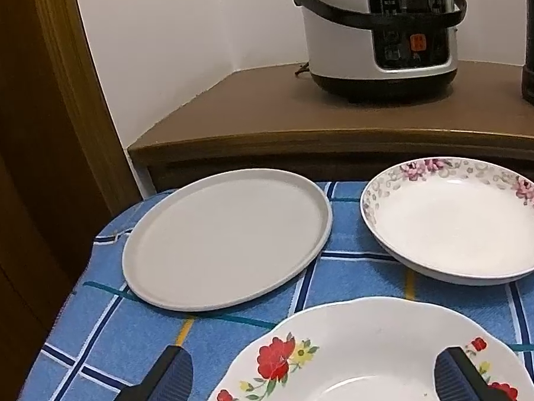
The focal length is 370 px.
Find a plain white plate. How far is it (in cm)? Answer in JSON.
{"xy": [230, 236], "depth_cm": 33.4}
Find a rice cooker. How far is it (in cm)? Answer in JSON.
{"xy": [382, 13], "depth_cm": 33.8}
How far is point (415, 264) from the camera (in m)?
0.239
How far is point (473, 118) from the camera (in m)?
0.376
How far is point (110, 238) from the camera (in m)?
0.380
